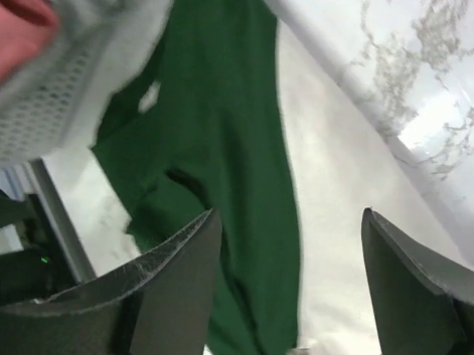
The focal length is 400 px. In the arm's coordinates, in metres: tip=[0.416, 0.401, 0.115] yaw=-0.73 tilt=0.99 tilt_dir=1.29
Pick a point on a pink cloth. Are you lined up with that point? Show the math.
Pink cloth: pixel (16, 20)
Spot straight below the gripper: (370, 202)
Offset right in the image ≈ -0.210 m
Offset up in the image ≈ 0.116 m
Image right, in the arm's axes = (cos(yaw), sin(yaw)) = (cos(-0.73), sin(-0.73)) = (0.745, -0.667)
Image up, in the arm's axes = (-sin(yaw), cos(yaw)) = (0.667, 0.745)
Move = offset right * image right + offset up * image up = -0.210 * (0.745, -0.667) + 0.116 * (0.667, 0.745) = (-0.079, 0.226) m
Target = tip + move = (0.416, 0.401) + (-0.079, 0.226) = (0.337, 0.627) m
Length of the move = sqrt((-0.079)^2 + 0.226^2) = 0.239 m
Lined up (within 0.02 m)? 0.239 >= 0.02, so no
